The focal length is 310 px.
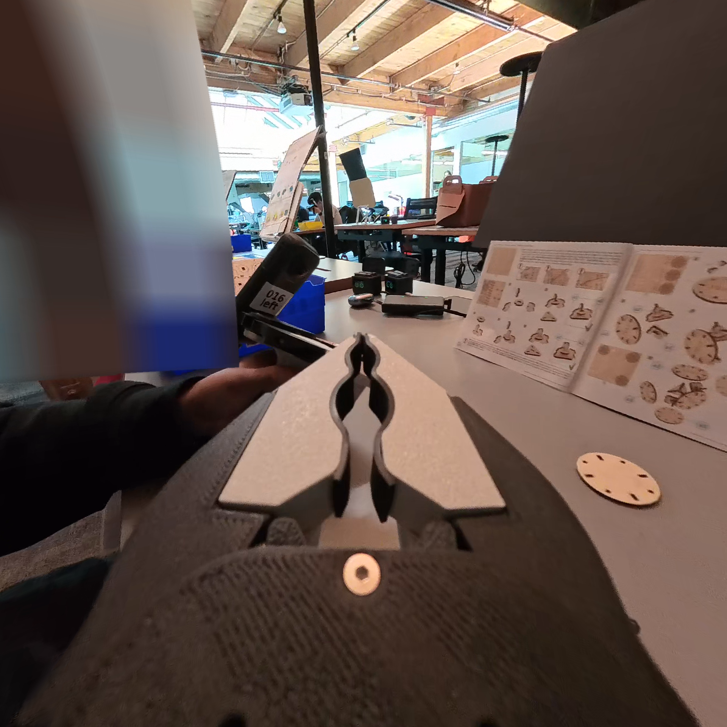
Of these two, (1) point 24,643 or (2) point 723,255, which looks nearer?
(1) point 24,643

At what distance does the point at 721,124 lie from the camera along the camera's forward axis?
28.9 centimetres

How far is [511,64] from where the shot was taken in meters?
2.480

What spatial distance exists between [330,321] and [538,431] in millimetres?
454

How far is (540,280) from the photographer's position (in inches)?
15.51

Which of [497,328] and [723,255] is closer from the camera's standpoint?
[723,255]

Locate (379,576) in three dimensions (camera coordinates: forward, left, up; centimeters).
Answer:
(5.0, -0.3, -3.5)

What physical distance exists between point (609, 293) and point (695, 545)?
9.53 inches

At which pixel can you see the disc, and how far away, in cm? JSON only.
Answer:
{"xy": [617, 478], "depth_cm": 24.5}

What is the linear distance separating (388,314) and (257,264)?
1.006 ft

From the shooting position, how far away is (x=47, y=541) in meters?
1.028

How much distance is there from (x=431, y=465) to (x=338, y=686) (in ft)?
0.139

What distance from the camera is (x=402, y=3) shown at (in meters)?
4.113

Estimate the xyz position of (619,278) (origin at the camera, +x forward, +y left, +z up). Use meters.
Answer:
(0.326, -0.274, 0.091)

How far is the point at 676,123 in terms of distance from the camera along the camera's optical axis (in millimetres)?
314

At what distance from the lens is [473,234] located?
1905mm

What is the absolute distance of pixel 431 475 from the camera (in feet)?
0.231

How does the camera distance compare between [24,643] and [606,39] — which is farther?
[606,39]
